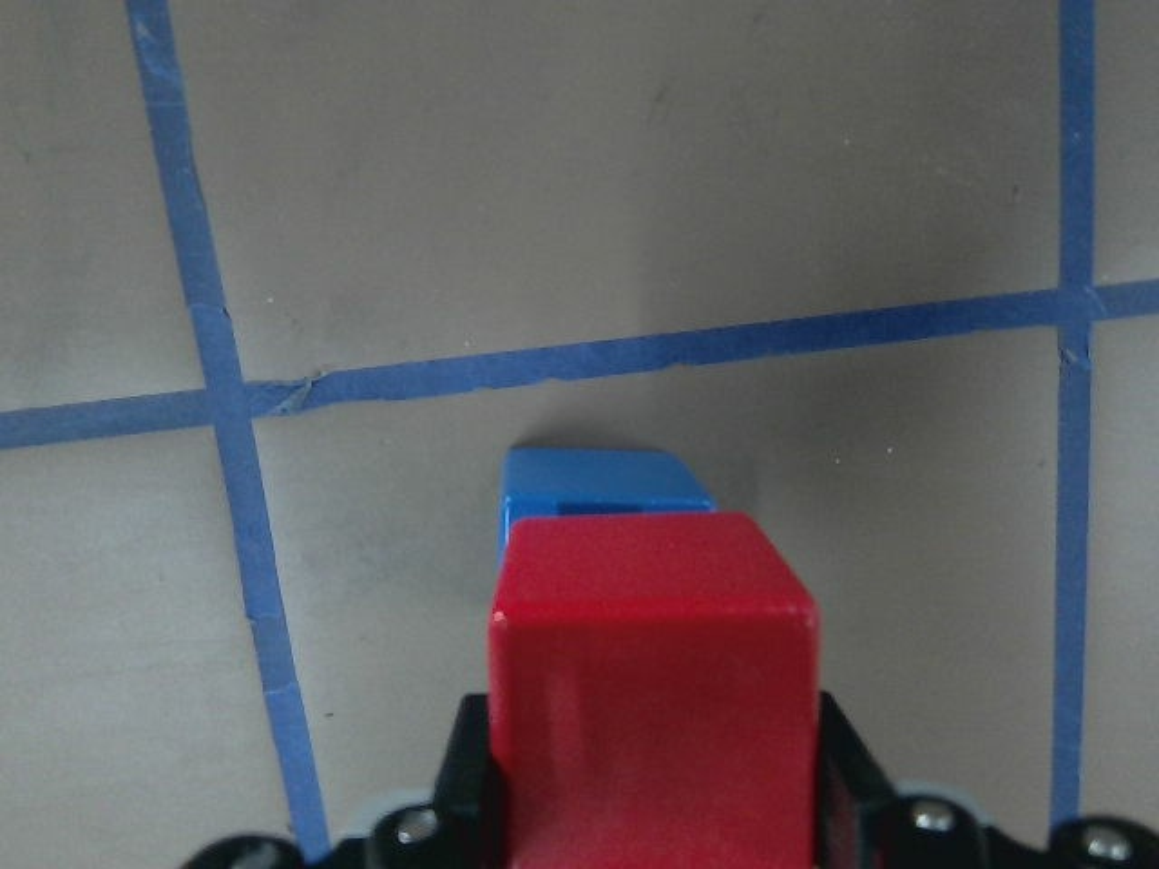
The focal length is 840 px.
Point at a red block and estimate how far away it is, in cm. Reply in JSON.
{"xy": [654, 638], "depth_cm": 12.4}
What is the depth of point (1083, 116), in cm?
22.7
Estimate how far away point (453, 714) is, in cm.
24.8
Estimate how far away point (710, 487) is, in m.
0.240
